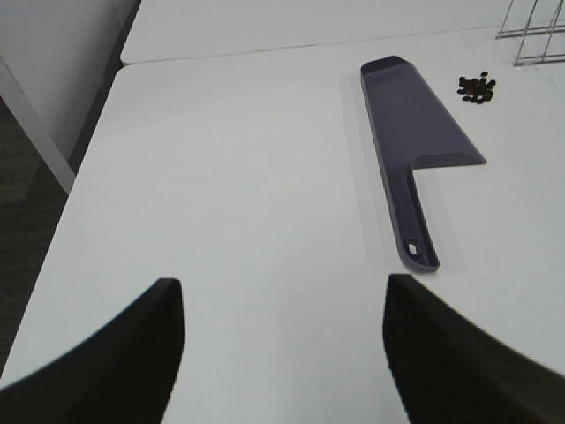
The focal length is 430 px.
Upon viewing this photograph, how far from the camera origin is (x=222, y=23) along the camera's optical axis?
716 millimetres

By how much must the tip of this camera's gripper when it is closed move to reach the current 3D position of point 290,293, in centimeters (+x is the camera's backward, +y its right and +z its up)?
(-27.5, 0.9, -6.0)

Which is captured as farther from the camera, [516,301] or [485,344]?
[516,301]

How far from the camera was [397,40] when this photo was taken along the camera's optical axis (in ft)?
2.126

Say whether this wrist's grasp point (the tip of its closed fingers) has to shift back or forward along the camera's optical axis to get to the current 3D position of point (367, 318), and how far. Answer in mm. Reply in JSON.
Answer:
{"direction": "forward", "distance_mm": 255}

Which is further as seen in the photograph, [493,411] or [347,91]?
[347,91]

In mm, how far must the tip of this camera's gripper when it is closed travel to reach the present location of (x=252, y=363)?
262

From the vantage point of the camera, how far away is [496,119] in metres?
0.525

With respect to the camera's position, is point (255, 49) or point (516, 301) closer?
point (516, 301)

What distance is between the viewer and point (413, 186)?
465mm

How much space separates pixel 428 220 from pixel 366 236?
0.213 ft

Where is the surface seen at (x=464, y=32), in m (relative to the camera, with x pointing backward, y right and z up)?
(-0.646, 0.270, 0.236)

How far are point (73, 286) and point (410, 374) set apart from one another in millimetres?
392

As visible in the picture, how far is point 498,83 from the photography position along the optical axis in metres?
0.566

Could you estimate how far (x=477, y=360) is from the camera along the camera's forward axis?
0.077 meters

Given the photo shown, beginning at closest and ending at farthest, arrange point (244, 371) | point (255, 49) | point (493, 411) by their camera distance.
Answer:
point (493, 411) < point (244, 371) < point (255, 49)

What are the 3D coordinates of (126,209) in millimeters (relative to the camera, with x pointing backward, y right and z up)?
(-475, -168, -18)

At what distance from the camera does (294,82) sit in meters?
0.600

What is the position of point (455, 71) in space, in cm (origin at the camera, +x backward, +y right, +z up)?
(-59.1, 23.5, 16.4)

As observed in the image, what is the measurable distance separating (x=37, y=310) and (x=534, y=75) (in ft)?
2.079

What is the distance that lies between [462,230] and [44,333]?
0.398m

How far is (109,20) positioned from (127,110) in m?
0.284

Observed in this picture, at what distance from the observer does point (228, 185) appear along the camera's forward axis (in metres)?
0.487

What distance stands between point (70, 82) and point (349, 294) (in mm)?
484

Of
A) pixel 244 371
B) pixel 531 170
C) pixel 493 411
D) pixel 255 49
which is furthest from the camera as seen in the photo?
pixel 255 49

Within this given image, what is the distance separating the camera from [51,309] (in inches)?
15.92

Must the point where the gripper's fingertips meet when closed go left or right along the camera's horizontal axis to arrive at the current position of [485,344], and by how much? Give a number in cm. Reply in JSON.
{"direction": "right", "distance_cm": 3.9}
